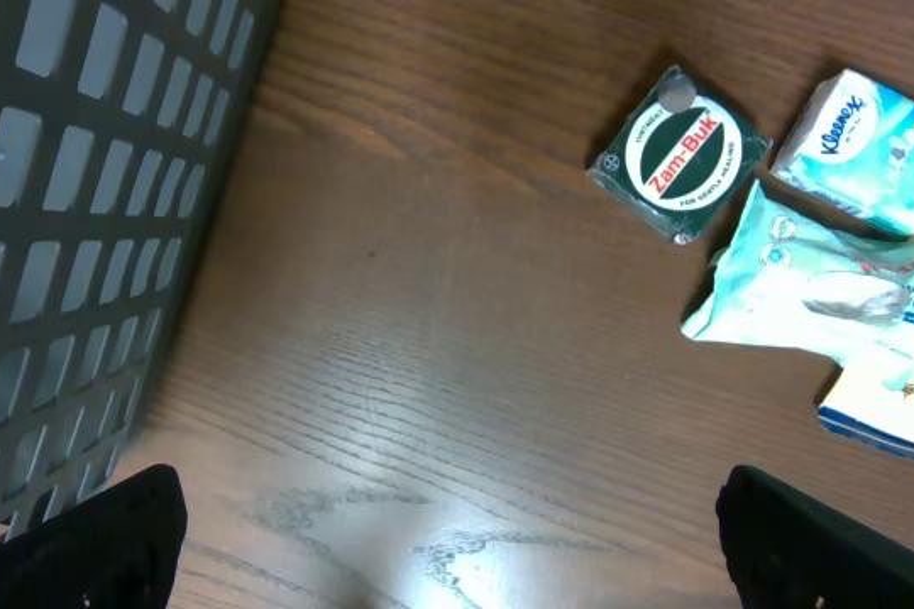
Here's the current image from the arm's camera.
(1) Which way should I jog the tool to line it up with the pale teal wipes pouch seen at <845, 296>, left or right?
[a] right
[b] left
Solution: a
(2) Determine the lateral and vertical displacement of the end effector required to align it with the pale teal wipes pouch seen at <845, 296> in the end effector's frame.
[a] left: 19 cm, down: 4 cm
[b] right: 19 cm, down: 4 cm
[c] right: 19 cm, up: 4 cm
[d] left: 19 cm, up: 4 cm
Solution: b
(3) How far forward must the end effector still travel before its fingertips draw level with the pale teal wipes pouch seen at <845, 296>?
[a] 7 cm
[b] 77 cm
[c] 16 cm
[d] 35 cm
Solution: c
